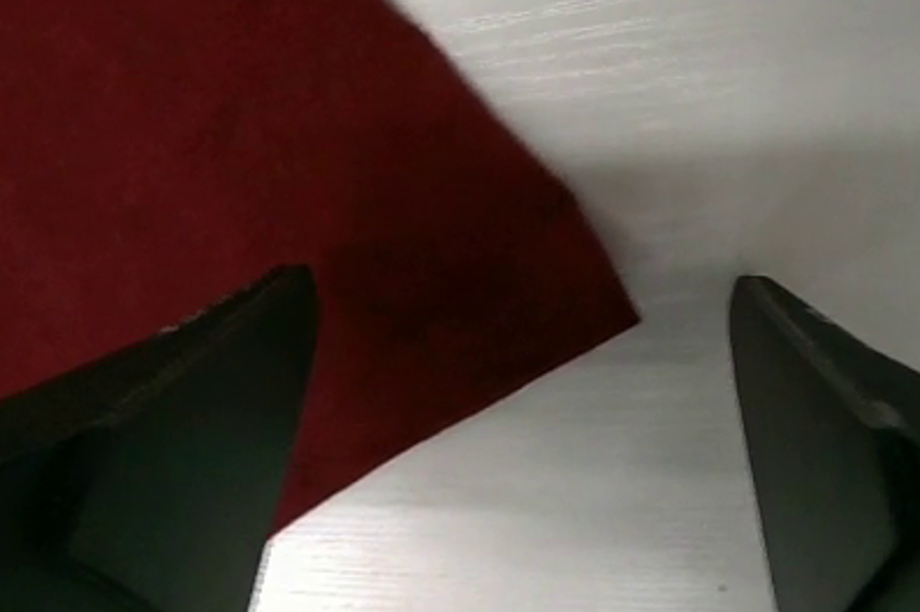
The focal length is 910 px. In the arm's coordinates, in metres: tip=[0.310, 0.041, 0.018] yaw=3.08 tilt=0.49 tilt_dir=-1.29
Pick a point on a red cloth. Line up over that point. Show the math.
Red cloth: at (112, 93)
Going straight down, the gripper lands at: (531, 275)
Error right in the image ≈ -0.072 m
Error up in the image ≈ 0.030 m
Image right, in the arm's axes = (cos(yaw), sin(yaw)) = (cos(3.08), sin(3.08)) = (-0.998, 0.062)
Image up, in the arm's axes = (-sin(yaw), cos(yaw)) = (-0.062, -0.998)
Move = error right × image right + error up × image up = -0.072 × (-0.998, 0.062) + 0.030 × (-0.062, -0.998) = (0.070, -0.034) m
New position = tip + move = (0.310, 0.041) + (0.070, -0.034) = (0.380, 0.007) m
Distance to move = √(0.070² + (-0.034)²) = 0.078 m
Already lined up (within 0.02 m)? 0.078 ≥ 0.02, so no
